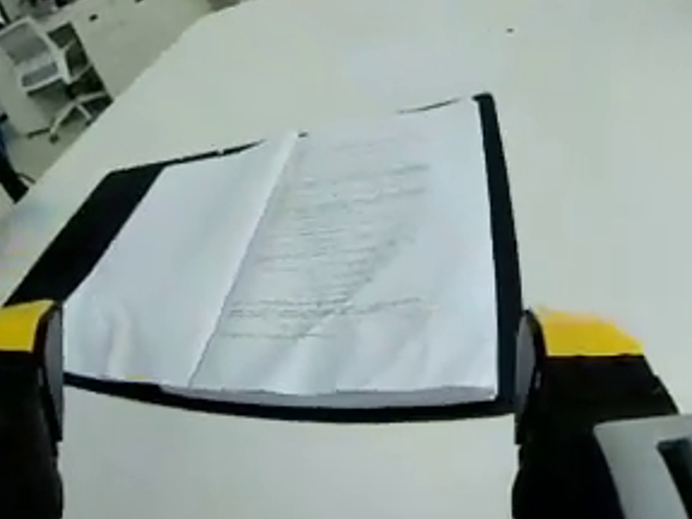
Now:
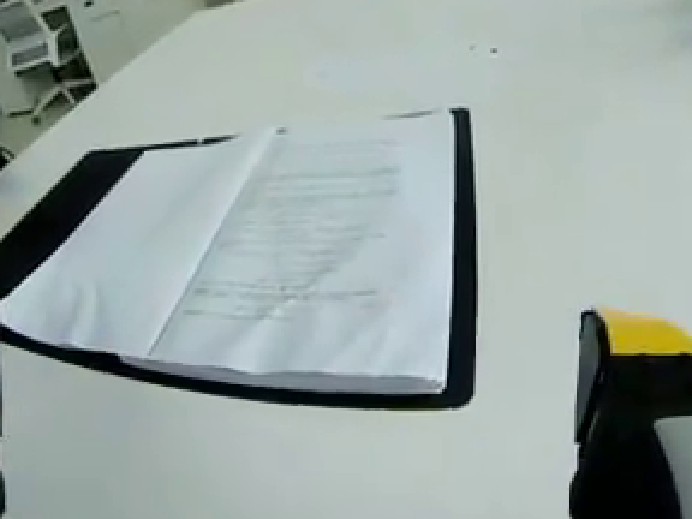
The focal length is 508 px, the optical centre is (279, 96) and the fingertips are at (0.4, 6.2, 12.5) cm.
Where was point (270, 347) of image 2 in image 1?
[313, 365]
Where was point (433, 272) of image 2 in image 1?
[474, 273]
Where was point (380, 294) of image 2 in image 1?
[422, 301]
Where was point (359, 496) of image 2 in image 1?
[417, 510]
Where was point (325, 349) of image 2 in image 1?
[370, 364]
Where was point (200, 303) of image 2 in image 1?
[238, 325]
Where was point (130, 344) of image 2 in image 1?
[171, 372]
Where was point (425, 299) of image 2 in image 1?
[468, 302]
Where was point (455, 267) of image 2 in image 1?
[496, 266]
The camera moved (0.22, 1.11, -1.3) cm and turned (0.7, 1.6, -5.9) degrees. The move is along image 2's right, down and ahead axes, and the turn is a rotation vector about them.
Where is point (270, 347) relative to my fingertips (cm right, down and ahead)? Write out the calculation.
In image 1: (313, 365)
Lens distortion: too large to triangulate
Depth ~ 27.6 cm
Right of the camera ~ -0.6 cm
Down from the camera ~ 14.9 cm
Offset = (right, down, depth) - fingertips = (-0.6, 14.9, 27.6) - (0.4, 6.2, 12.5) = (-1.0, 8.7, 15.1) cm
Would the fingertips close on that exact spot? no
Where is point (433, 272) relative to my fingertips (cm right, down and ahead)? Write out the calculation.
In image 1: (474, 273)
Lens distortion: too large to triangulate
Depth ~ 29.3 cm
Right of the camera ~ 9.6 cm
Down from the camera ~ 11.0 cm
Offset = (right, down, depth) - fingertips = (9.6, 11.0, 29.3) - (0.4, 6.2, 12.5) = (9.2, 4.8, 16.8) cm
Would the fingertips close on that exact spot? no
